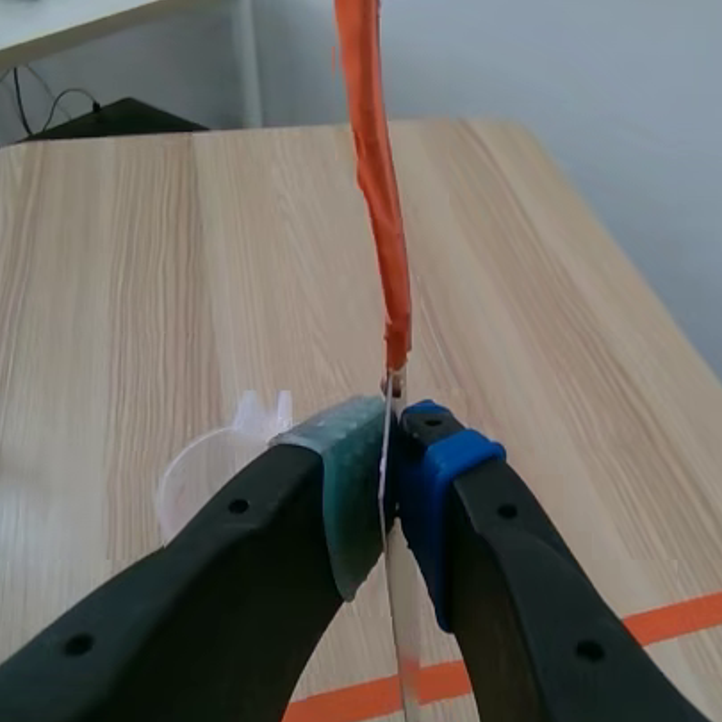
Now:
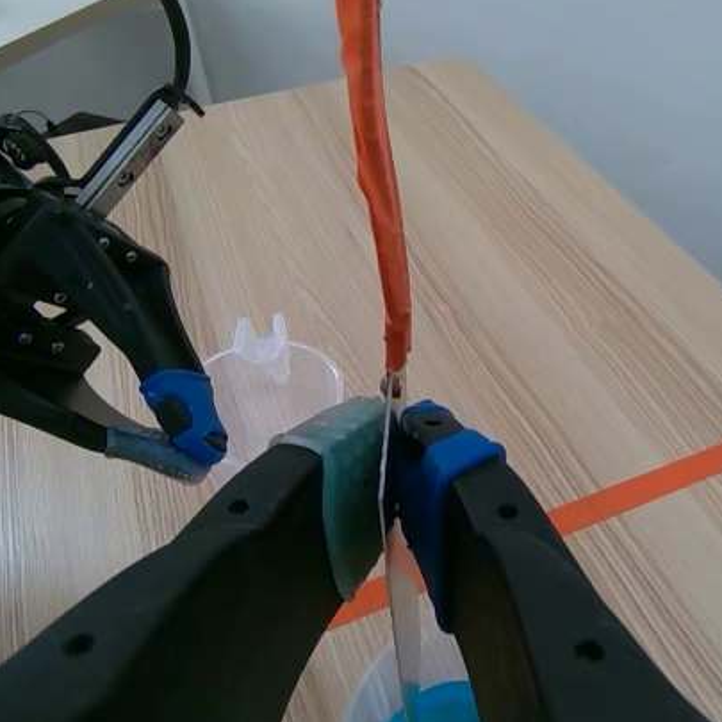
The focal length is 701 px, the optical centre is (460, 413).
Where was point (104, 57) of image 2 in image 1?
[162, 46]
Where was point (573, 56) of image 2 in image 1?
[627, 129]
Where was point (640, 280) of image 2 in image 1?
[661, 395]
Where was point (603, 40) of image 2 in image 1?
[660, 119]
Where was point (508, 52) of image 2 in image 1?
[564, 114]
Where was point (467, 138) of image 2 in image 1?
[509, 207]
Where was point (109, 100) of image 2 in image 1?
[160, 88]
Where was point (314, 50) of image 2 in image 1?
hidden
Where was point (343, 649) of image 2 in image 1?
out of view
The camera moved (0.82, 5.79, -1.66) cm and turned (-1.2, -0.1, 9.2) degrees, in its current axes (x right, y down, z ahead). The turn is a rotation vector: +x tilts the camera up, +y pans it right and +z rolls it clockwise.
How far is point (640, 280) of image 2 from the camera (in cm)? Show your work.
Same point in image 1: (661, 395)
Lens distortion: small
Corrected for the turn = (661, 395) rotated by (1.2, 0.1, -9.2) degrees = (656, 348)
Parallax in y = 348 − 280 = 68 px
Pixels from centre = 348 − 413 = -65 px
Depth = (focal length × move down − pixels from centre × move ahead) / parallax = (701 × 5.79 − (-65) × (-1.66)) / 68 = (4058.79 − 107.9) / 68 = 3950.89 / 68 = 58.1 cm
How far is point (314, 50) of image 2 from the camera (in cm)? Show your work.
Same point in image 1: hidden, so can't triangulate
Depth by eye ≈ 125.7 cm
